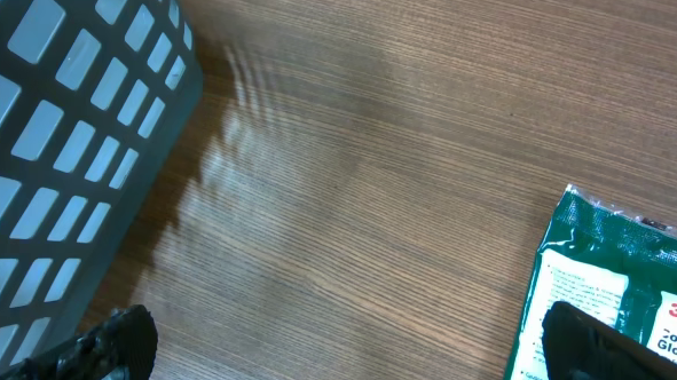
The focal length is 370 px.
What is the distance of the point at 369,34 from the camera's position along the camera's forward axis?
0.993ft

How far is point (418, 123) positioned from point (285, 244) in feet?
0.437

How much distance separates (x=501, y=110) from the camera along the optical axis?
0.274 metres

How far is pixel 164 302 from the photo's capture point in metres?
0.266

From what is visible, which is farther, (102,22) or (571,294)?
(571,294)

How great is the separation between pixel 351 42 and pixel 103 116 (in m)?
0.187

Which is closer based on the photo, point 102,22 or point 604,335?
point 604,335

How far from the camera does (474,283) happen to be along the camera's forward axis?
24.6cm

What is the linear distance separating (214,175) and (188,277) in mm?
77

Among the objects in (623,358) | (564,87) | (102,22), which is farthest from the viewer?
(564,87)

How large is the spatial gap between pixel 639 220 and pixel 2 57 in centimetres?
35.0

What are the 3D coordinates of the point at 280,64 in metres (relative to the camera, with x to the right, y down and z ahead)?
(-0.047, -0.102, 0.305)

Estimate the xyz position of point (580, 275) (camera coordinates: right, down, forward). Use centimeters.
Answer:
(15.4, 5.4, 22.9)

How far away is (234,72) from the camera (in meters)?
0.308

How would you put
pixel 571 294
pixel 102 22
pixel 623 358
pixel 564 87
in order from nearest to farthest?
1. pixel 623 358
2. pixel 102 22
3. pixel 571 294
4. pixel 564 87

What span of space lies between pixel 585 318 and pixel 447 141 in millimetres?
206

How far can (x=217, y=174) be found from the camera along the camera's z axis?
287mm

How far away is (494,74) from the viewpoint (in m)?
0.282

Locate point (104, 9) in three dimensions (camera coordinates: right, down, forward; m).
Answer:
(-0.112, -0.086, 0.181)

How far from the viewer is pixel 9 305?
192 mm

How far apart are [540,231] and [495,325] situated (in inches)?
2.79

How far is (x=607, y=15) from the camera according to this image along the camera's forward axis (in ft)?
0.932

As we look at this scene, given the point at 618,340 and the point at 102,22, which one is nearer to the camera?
the point at 618,340
